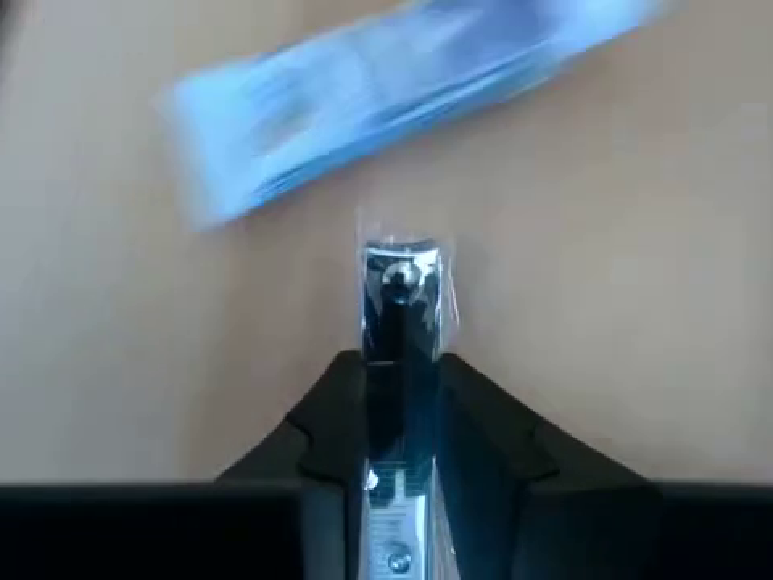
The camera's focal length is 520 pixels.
1. Q: fingertip offset to the small metal clipper at x=401, y=306 in gripper frame? No need to be exact. Spell it out.
Left two millimetres, up twenty millimetres, back twelve millimetres.
